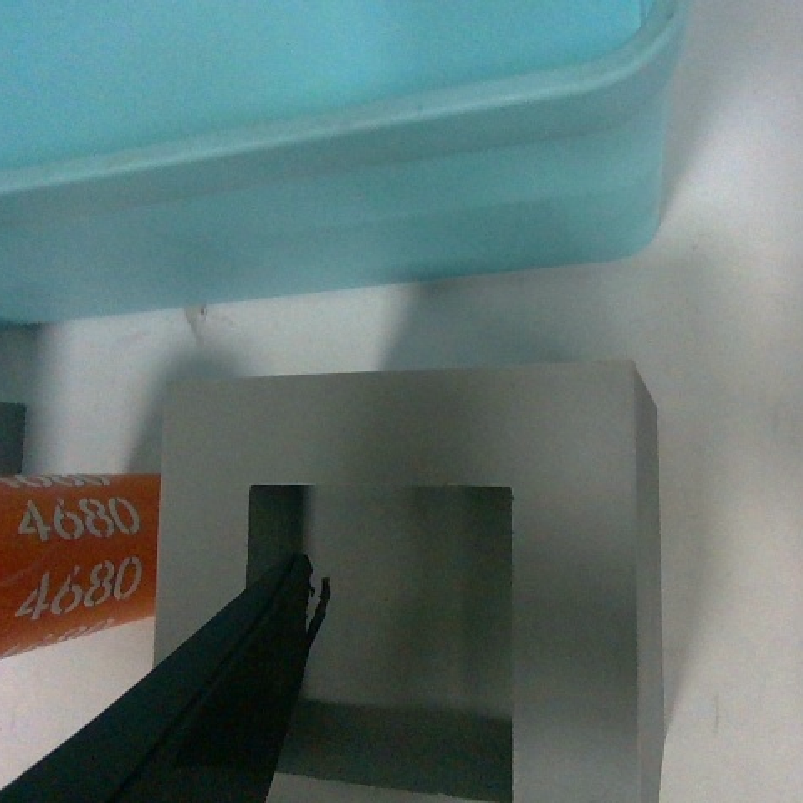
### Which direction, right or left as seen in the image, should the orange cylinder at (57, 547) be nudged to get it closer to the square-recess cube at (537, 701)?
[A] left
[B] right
B

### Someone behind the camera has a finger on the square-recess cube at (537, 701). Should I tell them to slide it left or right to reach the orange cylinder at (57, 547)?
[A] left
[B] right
A

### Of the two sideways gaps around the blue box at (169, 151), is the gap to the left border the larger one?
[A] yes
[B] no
B

